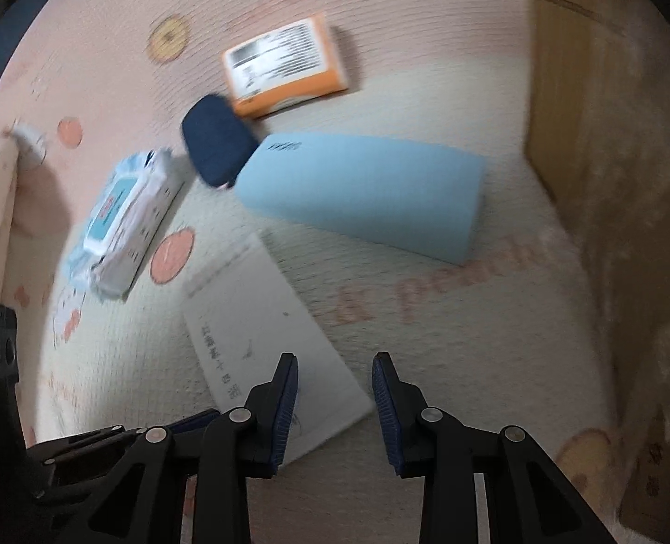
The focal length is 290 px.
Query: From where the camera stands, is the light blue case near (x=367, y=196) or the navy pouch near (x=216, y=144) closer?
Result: Of the light blue case near (x=367, y=196) and the navy pouch near (x=216, y=144), the shallower in depth is the light blue case.
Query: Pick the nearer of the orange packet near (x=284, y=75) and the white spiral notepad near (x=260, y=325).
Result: In the comparison between the orange packet near (x=284, y=75) and the white spiral notepad near (x=260, y=325), the closer to the camera is the white spiral notepad.
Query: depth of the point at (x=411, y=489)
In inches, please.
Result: The distance between the lens and the point at (x=411, y=489) is 3.9 inches.
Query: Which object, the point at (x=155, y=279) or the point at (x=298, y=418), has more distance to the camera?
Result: Ranking the point at (x=155, y=279) and the point at (x=298, y=418) by depth, the farther comes out as the point at (x=155, y=279).
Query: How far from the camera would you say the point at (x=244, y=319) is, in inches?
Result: Measured from the camera, the point at (x=244, y=319) is 6.6 inches away.
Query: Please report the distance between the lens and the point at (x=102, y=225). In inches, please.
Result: The camera's distance to the point at (x=102, y=225) comes out to 8.6 inches.
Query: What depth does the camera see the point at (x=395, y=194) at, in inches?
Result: The point at (x=395, y=194) sits 5.5 inches from the camera.
